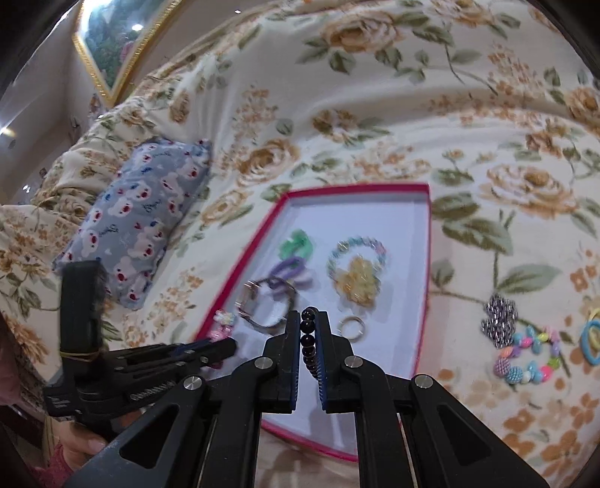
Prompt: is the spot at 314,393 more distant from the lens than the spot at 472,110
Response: no

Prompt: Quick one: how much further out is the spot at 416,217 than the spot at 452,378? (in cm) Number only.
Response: 12.1

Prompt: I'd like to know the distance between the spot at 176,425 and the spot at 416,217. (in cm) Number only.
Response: 28.2

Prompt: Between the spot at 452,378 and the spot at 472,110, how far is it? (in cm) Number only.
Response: 48.7

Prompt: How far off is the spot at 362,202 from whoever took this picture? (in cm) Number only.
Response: 30.1

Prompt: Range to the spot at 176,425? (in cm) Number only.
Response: 4.6

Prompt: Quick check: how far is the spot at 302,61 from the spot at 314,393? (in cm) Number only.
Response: 59.2

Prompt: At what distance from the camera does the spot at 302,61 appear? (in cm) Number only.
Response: 38.0

